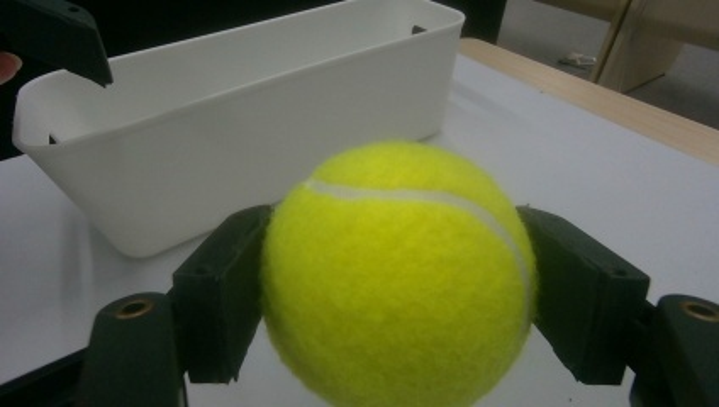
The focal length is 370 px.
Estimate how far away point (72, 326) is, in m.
0.207
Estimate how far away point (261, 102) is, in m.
0.212
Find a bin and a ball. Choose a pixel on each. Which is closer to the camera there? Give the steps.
Bin: pixel (236, 128), depth ≈ 21.3 cm
Ball: pixel (399, 272), depth ≈ 5.9 cm
Compare the depths: 5.9 < 21.3
Closer to the camera: ball
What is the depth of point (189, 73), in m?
0.264
